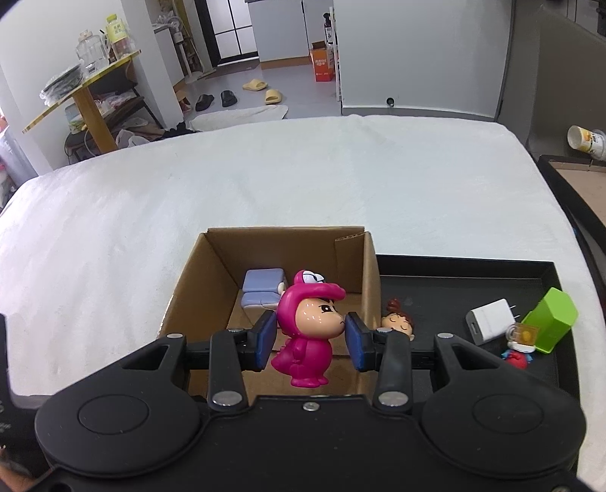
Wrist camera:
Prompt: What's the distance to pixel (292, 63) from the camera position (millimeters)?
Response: 2169 millimeters

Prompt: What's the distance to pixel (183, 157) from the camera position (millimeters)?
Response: 542 millimeters

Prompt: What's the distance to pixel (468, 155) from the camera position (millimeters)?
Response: 428 millimeters

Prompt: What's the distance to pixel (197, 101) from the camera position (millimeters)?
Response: 1830 millimeters

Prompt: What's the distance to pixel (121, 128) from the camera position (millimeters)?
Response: 1191 millimeters

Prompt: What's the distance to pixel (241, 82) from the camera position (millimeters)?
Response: 2052 millimeters

